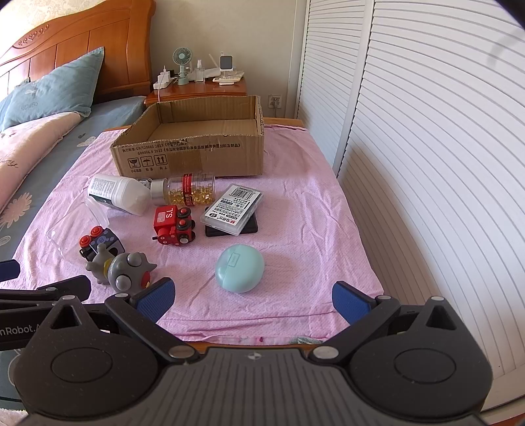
Query: Facing the lens head-on, would the red toy train be off to your right or left?
Result: right
Query: Because of the red toy train, which side of the frame is the risky lane, left or right?
Result: left
